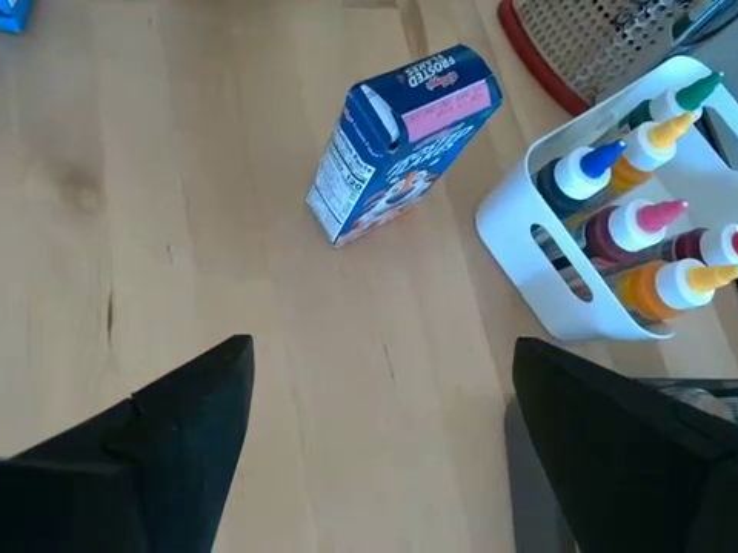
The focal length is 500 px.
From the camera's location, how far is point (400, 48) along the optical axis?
0.405 meters

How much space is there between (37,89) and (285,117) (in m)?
0.162

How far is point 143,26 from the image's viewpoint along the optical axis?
34.5cm

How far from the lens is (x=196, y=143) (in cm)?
33.2

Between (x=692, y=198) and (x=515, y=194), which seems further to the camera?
(x=692, y=198)

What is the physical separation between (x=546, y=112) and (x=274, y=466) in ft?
1.155

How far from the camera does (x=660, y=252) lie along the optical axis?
32.3cm

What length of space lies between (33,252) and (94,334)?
0.062 meters

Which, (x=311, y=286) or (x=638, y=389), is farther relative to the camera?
(x=311, y=286)

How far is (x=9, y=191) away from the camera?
0.289 metres

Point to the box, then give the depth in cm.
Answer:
(402, 142), 22.9 cm

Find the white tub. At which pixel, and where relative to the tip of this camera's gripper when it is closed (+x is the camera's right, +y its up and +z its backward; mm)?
(537, 284), offset (110, 12, -237)

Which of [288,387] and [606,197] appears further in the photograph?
[606,197]

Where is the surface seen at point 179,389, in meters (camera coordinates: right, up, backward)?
(-0.030, -0.018, -0.076)

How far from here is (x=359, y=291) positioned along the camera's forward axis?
33.6 centimetres

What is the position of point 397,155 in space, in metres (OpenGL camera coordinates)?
(0.013, 0.058, -0.239)

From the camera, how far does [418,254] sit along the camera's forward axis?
357mm

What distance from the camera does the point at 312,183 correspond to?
0.316 meters

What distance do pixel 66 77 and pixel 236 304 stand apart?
19.1 centimetres
